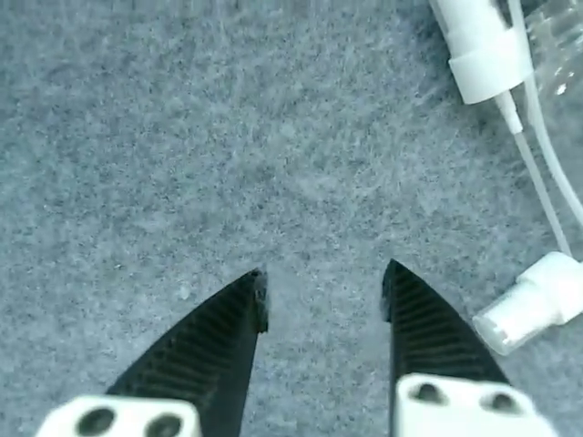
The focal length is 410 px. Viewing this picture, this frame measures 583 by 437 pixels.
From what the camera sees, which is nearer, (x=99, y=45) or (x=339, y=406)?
(x=99, y=45)

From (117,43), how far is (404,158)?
119 millimetres

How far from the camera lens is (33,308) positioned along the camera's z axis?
7.45 inches

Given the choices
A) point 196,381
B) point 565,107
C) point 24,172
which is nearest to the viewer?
point 196,381

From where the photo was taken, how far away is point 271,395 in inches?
7.42

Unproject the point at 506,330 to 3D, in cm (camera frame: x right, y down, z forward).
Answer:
(7.9, 4.1, 15.2)

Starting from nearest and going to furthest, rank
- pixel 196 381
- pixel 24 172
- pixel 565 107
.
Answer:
pixel 196 381 < pixel 565 107 < pixel 24 172

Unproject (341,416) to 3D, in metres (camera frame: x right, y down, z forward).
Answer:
(0.023, 0.090, 0.188)

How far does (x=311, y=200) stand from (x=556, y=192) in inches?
3.68

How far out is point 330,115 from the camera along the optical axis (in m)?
0.159

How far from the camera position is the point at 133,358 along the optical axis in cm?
19.1

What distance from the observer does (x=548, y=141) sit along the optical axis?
154mm

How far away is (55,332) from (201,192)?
0.323ft

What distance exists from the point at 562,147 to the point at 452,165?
1.57 inches

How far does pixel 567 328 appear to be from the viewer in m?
0.169

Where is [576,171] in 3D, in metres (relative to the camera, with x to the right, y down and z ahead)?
(0.108, -0.018, 0.156)

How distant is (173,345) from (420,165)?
11.2 centimetres

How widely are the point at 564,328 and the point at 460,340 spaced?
106mm

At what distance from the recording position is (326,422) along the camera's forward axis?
189 mm

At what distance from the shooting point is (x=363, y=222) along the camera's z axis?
0.167m

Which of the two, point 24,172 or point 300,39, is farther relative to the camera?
point 24,172

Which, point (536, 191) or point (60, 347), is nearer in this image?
point (536, 191)

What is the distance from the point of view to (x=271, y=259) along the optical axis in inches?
6.86
